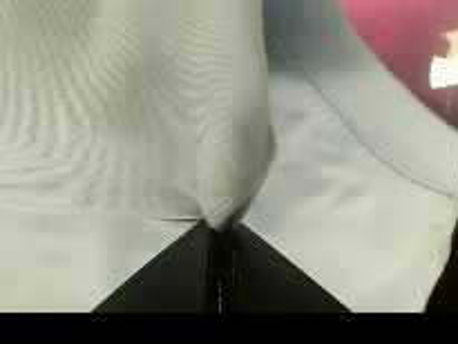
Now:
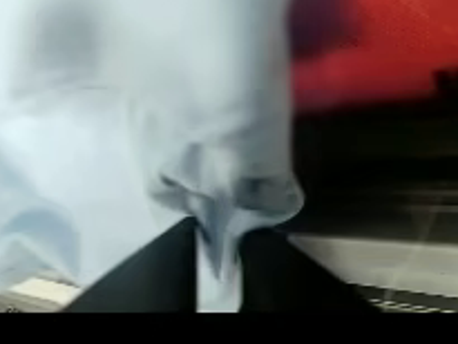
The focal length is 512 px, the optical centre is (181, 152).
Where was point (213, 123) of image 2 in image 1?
out of view
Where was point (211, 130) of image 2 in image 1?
out of view
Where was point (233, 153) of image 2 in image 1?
out of view
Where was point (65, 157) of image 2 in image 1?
out of view
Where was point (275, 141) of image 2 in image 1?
out of view
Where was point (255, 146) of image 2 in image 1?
out of view
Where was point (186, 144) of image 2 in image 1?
out of view
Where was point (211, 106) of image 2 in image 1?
out of view
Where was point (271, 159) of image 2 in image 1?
out of view
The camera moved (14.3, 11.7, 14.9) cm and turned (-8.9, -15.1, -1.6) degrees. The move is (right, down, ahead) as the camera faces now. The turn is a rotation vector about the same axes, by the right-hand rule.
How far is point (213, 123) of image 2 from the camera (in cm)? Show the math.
In image 1: out of view, so can't triangulate
Estimated depth ≈ 15.1 cm
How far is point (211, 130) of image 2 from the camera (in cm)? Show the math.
In image 1: out of view, so can't triangulate
Estimated depth ≈ 15.2 cm
